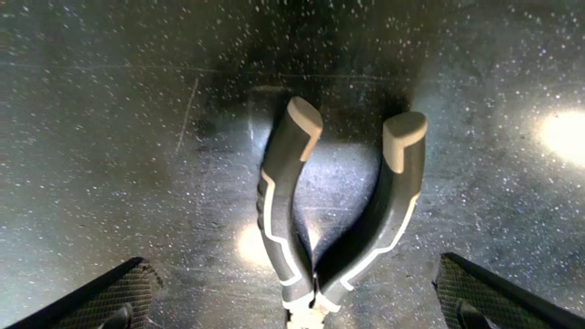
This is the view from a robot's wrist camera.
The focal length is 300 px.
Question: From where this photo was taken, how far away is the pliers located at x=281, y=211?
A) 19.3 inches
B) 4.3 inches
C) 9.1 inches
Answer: B) 4.3 inches

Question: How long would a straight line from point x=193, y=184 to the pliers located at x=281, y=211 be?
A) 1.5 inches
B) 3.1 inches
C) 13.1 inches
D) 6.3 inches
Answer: A) 1.5 inches

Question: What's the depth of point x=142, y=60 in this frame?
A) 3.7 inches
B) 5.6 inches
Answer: A) 3.7 inches

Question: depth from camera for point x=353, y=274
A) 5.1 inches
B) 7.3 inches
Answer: A) 5.1 inches

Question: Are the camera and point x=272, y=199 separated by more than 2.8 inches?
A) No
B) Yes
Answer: B) Yes

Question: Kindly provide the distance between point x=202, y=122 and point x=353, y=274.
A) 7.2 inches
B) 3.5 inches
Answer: B) 3.5 inches

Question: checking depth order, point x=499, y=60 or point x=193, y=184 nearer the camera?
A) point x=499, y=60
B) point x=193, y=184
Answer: A) point x=499, y=60

